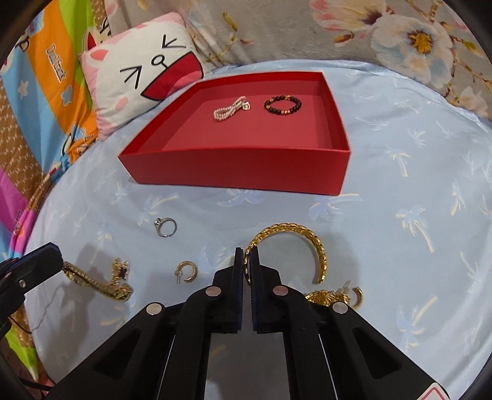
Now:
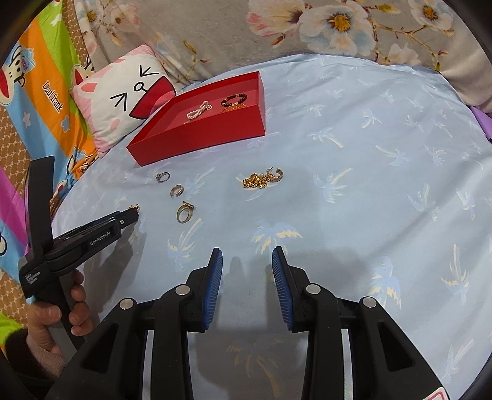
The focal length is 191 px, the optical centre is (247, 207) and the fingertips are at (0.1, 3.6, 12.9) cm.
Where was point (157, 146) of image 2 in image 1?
[162, 167]
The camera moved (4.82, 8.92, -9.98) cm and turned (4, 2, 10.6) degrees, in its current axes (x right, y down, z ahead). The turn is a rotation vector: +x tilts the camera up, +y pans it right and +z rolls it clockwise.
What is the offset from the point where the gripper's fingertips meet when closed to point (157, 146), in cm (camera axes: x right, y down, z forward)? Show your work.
Same point in image 1: (162, 167)
Lens distortion: too large to triangulate
Depth ~ 28.1 cm
Right of the camera ~ -14.9 cm
Down from the camera ~ -10.0 cm
From the fingertips = (right, down, depth) - fingertips = (-14.9, -10.0, 28.1) - (0.1, 3.6, 12.9) = (-15.0, -13.6, 15.2) cm
Between the fingers? no
